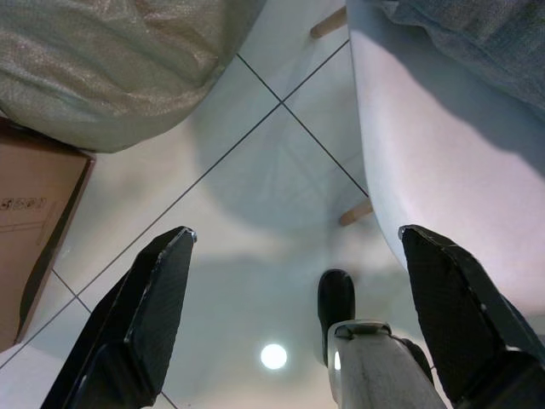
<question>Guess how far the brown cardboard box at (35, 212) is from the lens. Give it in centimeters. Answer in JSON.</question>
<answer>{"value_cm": 59.3}</answer>
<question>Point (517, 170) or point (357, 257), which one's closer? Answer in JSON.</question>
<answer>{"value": "point (517, 170)"}</answer>
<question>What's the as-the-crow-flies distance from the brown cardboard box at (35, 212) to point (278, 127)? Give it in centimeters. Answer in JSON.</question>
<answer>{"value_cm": 45.9}</answer>
